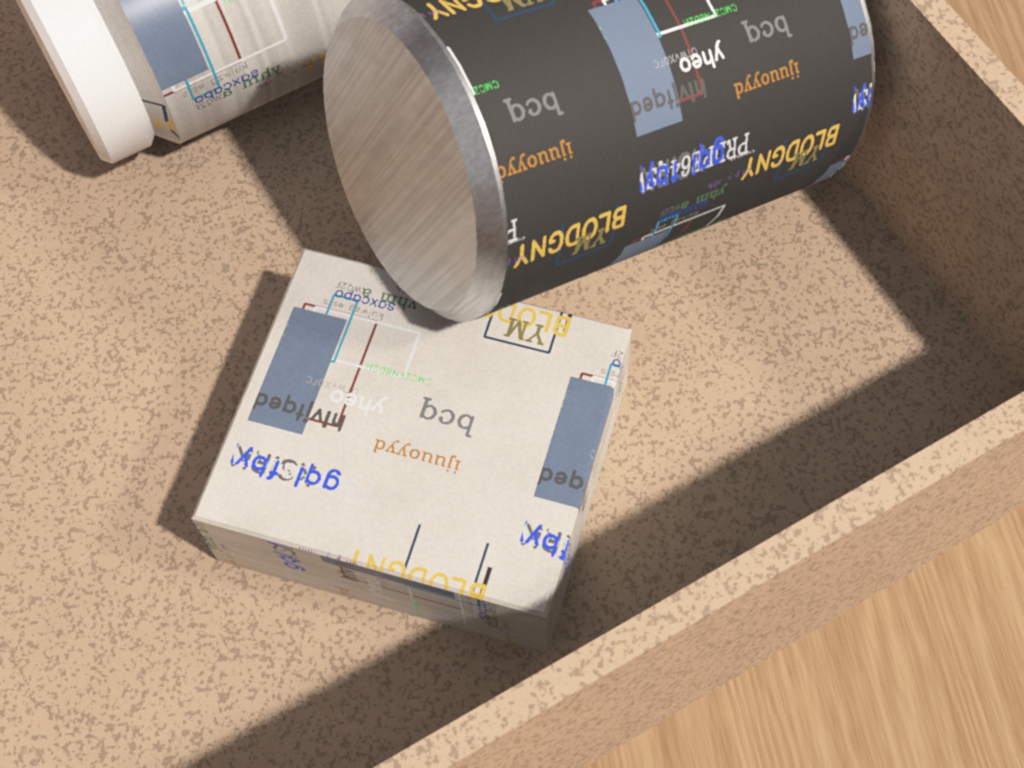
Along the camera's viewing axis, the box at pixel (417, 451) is 12.9 inches out.
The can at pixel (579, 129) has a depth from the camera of 11.7 inches.
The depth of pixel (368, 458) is 12.9 inches.
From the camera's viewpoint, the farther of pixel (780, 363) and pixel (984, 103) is pixel (780, 363).
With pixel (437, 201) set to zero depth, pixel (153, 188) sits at 3.6 inches.
